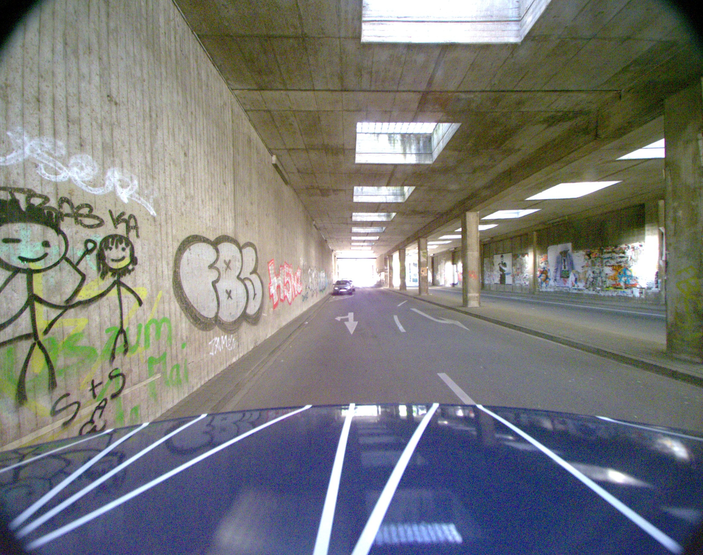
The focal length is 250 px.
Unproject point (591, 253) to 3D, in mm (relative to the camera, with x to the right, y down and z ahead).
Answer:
(13217, -1483, 13646)

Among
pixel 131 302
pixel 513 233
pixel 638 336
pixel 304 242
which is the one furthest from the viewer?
pixel 513 233

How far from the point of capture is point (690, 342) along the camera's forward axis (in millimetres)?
3611

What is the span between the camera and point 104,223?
216cm

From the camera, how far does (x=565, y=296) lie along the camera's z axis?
1538 cm

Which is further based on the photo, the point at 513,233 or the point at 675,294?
the point at 513,233

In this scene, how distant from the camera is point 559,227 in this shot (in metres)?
15.7

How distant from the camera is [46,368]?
172 cm

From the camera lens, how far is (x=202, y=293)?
3552mm

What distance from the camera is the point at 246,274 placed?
16.7ft

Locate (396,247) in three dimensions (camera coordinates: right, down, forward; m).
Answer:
(4.65, -3.48, 26.04)

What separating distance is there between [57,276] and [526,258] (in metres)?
23.0

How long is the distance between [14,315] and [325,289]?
19073 mm

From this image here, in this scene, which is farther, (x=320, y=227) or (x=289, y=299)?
(x=320, y=227)

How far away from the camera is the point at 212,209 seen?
153 inches

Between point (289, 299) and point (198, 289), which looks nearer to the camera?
point (198, 289)

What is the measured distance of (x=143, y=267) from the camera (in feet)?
8.40

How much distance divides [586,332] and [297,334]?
7704 millimetres

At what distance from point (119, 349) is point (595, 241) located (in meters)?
19.1

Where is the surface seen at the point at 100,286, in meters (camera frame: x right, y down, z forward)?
(-2.15, 0.05, 2.11)

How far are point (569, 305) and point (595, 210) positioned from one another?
17.4ft

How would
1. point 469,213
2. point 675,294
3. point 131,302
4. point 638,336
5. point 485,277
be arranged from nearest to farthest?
1. point 131,302
2. point 675,294
3. point 638,336
4. point 469,213
5. point 485,277

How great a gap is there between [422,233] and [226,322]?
15.1 meters
